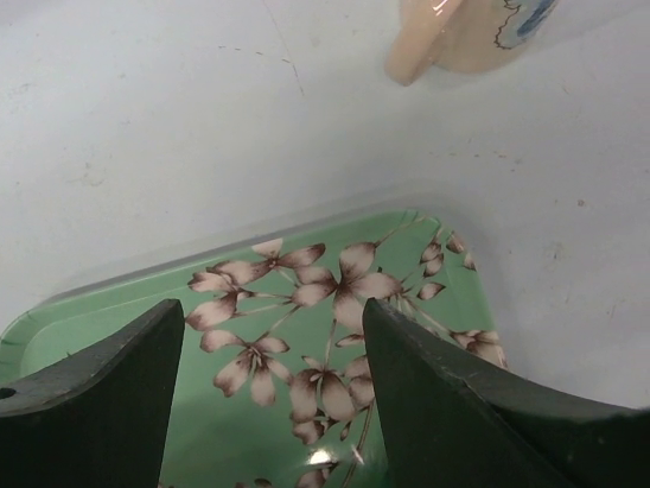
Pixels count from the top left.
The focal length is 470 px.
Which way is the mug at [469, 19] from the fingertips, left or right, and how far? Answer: Something like 10.9 cm right.
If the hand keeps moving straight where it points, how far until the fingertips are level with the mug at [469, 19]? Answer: 18.3 cm in the pointing direction.
